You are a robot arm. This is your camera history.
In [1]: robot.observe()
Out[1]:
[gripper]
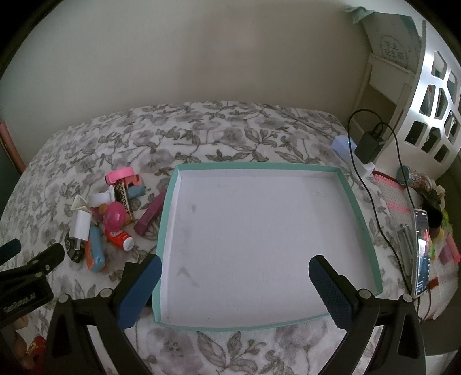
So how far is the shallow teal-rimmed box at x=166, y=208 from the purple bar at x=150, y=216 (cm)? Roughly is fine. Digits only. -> 4
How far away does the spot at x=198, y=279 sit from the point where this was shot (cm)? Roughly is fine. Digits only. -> 20
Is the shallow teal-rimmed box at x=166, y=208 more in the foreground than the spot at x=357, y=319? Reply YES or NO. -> NO
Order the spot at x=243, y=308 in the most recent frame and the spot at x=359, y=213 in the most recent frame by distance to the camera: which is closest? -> spot at x=243, y=308 in the most recent frame
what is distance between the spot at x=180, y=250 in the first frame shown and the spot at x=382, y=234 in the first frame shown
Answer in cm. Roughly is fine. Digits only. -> 35
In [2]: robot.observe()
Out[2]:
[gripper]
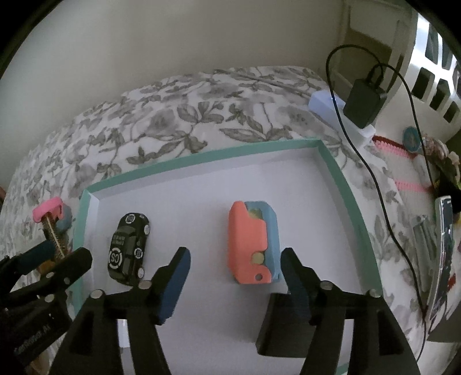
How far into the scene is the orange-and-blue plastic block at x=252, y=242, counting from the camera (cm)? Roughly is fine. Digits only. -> 14
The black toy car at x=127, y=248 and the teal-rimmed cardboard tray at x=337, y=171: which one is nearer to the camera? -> black toy car
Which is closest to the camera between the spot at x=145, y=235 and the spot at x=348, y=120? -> spot at x=145, y=235
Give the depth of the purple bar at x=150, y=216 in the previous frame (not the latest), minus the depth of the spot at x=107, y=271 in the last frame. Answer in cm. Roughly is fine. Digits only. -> 10
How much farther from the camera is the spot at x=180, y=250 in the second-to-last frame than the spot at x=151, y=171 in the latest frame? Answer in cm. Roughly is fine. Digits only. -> 5
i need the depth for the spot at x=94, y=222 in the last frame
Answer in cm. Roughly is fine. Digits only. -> 17
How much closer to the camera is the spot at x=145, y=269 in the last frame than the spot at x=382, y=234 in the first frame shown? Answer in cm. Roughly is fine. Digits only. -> 9
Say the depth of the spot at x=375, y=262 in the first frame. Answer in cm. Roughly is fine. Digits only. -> 19
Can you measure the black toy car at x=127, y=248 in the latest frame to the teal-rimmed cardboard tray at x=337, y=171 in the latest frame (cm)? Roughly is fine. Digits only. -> 22
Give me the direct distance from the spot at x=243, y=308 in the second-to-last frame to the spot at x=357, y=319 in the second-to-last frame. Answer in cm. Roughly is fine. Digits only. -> 17
